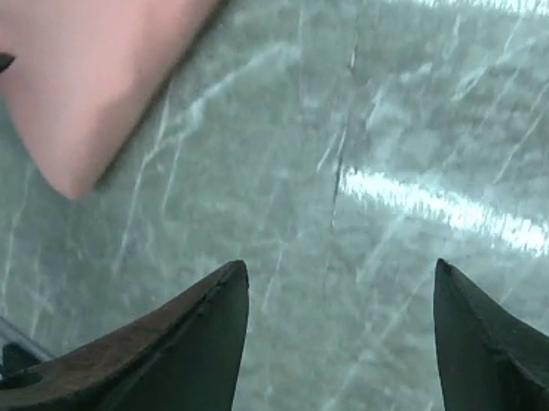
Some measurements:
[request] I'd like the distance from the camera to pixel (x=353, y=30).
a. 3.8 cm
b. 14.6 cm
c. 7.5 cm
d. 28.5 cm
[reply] d.
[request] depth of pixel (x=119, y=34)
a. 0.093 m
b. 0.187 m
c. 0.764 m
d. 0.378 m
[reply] d.
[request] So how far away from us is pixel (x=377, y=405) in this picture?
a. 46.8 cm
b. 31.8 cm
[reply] b.
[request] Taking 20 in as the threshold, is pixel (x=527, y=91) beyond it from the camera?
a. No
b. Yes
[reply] a.
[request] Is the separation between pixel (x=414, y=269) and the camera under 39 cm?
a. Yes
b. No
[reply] a.
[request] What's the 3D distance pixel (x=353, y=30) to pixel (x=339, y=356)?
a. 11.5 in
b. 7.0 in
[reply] b.
